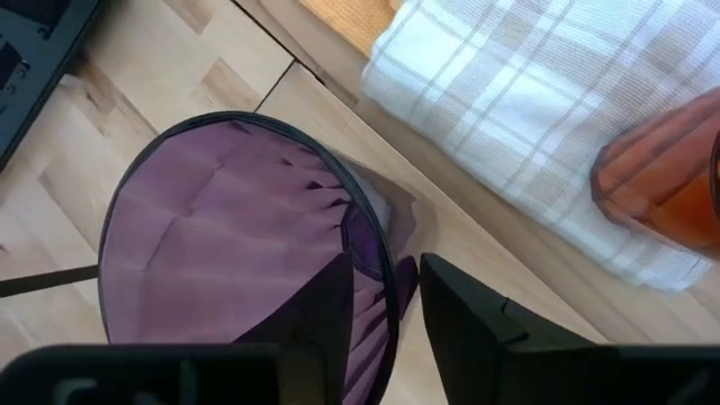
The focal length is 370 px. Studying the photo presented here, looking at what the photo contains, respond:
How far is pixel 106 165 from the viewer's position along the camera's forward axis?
35.7 cm

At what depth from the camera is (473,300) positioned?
0.244 ft

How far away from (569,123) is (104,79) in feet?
1.342

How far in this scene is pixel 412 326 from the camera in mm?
241

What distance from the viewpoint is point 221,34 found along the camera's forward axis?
31.7 cm

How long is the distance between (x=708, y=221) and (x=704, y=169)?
2.0 cm

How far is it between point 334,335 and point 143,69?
37.1 centimetres

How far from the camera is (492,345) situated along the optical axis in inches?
2.47

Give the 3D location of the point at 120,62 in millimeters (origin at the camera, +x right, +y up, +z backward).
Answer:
(-227, 138, -348)

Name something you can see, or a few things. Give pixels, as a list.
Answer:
- see-through purple cup [225, 248]

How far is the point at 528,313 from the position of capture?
0.069 meters

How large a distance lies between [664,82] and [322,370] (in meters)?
0.252

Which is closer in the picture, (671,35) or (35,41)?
(671,35)

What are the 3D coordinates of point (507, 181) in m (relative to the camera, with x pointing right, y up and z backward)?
(0.098, 0.015, -0.233)

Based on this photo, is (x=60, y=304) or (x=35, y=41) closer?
(x=35, y=41)

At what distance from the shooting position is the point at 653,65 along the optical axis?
0.665 feet

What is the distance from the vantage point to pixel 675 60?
0.652 feet

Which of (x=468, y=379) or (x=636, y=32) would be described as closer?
(x=468, y=379)
